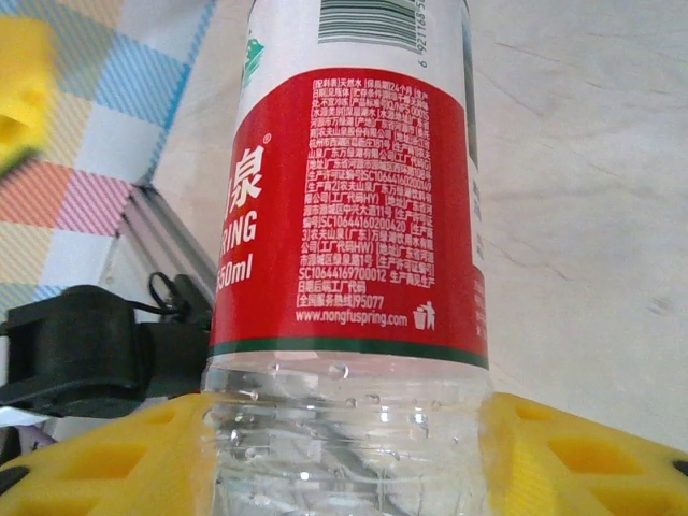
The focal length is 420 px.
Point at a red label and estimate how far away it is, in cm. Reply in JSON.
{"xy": [347, 244], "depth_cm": 6.9}
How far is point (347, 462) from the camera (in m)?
0.066
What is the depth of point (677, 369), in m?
0.164
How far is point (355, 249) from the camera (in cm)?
6.9
